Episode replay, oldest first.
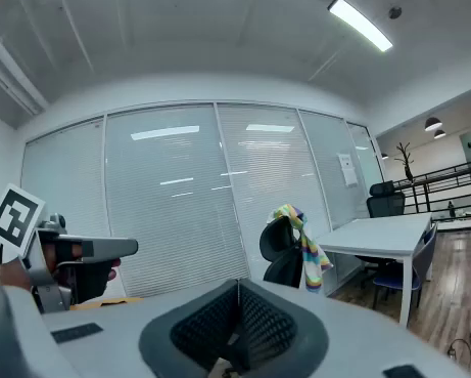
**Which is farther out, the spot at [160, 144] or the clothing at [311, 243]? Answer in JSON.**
{"estimate": "spot at [160, 144]"}

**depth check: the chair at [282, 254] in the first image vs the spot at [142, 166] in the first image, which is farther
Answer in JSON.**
{"estimate": "spot at [142, 166] in the first image"}

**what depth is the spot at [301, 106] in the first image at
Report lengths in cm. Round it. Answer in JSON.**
{"estimate_cm": 186}

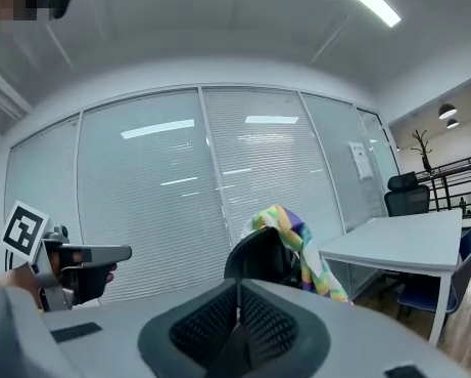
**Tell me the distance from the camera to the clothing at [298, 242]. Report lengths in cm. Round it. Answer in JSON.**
{"estimate_cm": 28}

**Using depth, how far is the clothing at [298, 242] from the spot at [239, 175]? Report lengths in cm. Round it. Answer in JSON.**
{"estimate_cm": 90}

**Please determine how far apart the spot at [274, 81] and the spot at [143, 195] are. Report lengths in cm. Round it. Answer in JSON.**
{"estimate_cm": 168}

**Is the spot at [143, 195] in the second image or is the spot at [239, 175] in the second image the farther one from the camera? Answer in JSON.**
{"estimate": "spot at [239, 175] in the second image"}

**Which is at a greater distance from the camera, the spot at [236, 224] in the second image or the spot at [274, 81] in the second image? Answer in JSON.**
{"estimate": "spot at [274, 81] in the second image"}

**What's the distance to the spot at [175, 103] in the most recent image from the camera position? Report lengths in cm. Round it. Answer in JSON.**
{"estimate_cm": 117}

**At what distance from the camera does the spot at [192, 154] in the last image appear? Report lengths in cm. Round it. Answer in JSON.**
{"estimate_cm": 111}

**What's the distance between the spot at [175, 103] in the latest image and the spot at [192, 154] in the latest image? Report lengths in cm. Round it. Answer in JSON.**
{"estimate_cm": 51}

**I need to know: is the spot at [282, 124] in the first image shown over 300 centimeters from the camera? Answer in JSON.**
{"estimate": false}

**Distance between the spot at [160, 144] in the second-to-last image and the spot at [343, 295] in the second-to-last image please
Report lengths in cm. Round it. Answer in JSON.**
{"estimate_cm": 245}

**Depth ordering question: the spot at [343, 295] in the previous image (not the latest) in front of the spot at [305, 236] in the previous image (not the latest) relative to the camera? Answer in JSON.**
{"estimate": false}

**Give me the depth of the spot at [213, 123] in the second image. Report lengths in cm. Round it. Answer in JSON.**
{"estimate_cm": 120}

